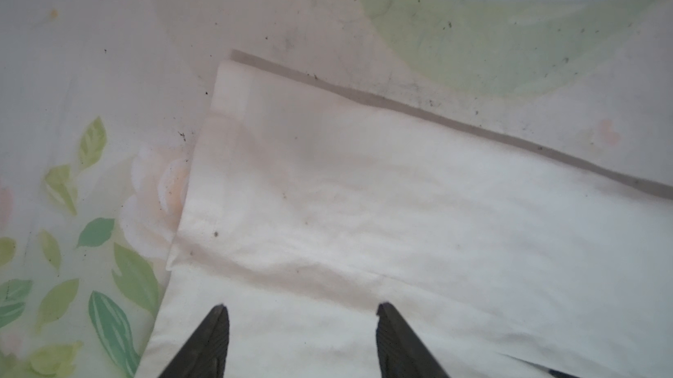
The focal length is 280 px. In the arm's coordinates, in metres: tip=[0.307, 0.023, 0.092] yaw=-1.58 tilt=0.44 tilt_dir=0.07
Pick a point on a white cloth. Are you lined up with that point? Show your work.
White cloth: at (350, 206)
Going straight down, the gripper lands at: (306, 251)
Offset right in the image ≈ 0.027 m
Offset up in the image ≈ 0.026 m
Image right, in the arm's axes = (cos(yaw), sin(yaw)) = (cos(-1.58), sin(-1.58)) = (-0.009, -1.000)
Image up, in the arm's axes = (-sin(yaw), cos(yaw)) = (1.000, -0.009)
Move = offset right · image right + offset up · image up = 0.027 · (-0.009, -1.000) + 0.026 · (1.000, -0.009) = (0.026, -0.027) m
Goal = tip + move = (0.307, 0.023) + (0.026, -0.027) = (0.333, -0.004) m
Distance to move = √(0.026² + (-0.027)²) = 0.037 m
Lined up (within 0.02 m)? 0.037 ≥ 0.02, so no
